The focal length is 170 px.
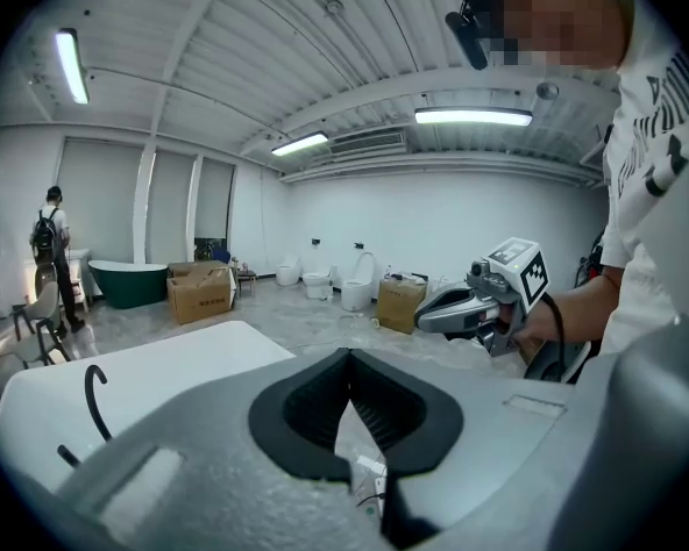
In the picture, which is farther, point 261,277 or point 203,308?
point 261,277

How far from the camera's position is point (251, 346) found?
0.900 metres

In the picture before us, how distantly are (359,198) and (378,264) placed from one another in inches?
55.63

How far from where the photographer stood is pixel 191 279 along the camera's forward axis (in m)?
1.939

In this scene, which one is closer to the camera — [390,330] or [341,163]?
[390,330]

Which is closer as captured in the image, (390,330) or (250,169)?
(390,330)

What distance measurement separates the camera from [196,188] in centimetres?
253.1

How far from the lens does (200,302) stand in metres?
1.888

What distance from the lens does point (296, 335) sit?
205.0 cm

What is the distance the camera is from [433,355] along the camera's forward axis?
72.94 inches

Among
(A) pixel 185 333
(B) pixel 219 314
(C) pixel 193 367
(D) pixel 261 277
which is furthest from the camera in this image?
(D) pixel 261 277

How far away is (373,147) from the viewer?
92.24 inches

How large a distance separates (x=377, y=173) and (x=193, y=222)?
3661mm

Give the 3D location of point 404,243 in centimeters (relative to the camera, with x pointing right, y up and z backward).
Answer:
(107.9, 57.2, -303.7)

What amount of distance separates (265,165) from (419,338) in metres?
4.513

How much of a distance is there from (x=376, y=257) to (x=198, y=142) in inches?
157.16

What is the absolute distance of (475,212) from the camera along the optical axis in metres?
2.353

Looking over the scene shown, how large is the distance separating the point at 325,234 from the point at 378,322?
7.735ft

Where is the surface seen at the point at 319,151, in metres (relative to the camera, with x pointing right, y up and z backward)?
(-0.511, 2.532, -3.106)

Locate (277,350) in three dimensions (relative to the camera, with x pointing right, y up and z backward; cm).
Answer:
(-36.2, -41.1, -88.7)

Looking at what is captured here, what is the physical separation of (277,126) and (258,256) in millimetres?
2849

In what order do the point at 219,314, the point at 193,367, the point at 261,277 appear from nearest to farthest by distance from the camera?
the point at 193,367
the point at 219,314
the point at 261,277

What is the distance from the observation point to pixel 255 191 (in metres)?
3.581
